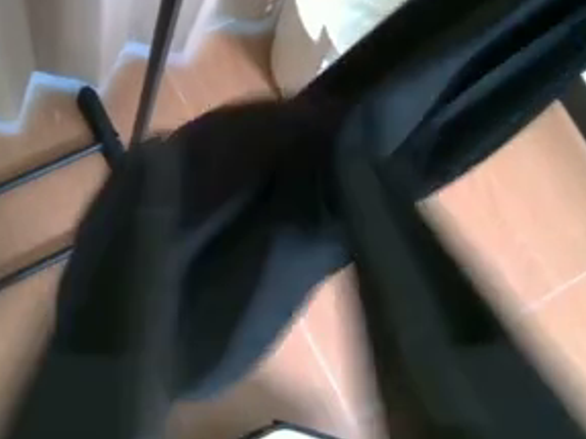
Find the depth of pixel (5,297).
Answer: Roughly 1138 mm.
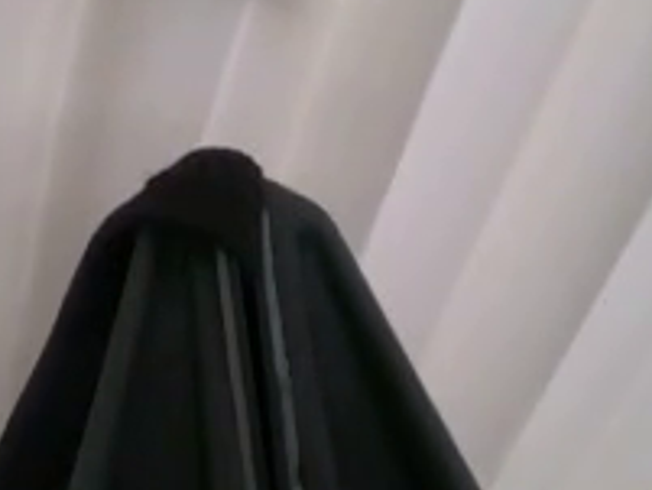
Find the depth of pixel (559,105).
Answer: Roughly 784 mm.
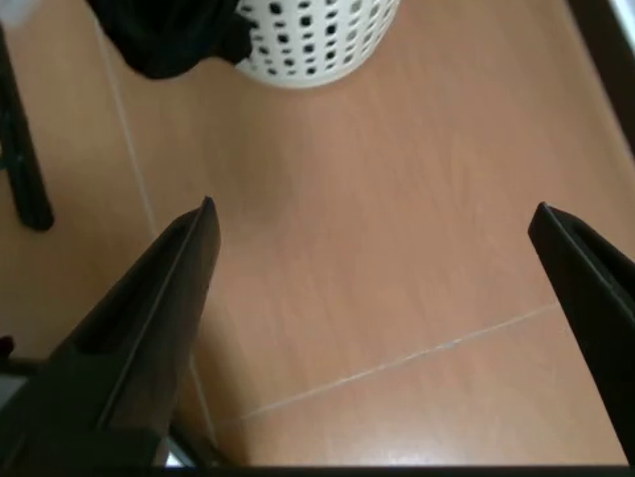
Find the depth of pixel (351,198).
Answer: Roughly 714 mm.
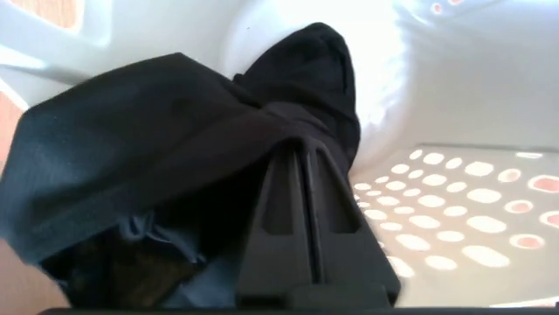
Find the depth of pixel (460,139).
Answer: Roughly 333 mm.
